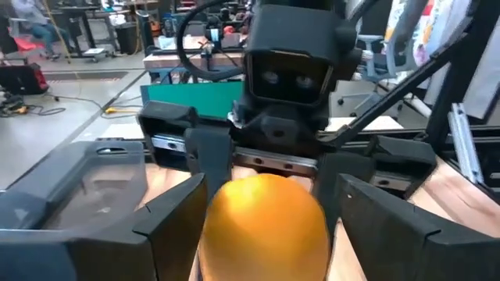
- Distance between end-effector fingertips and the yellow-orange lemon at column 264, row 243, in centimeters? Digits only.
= 2.6
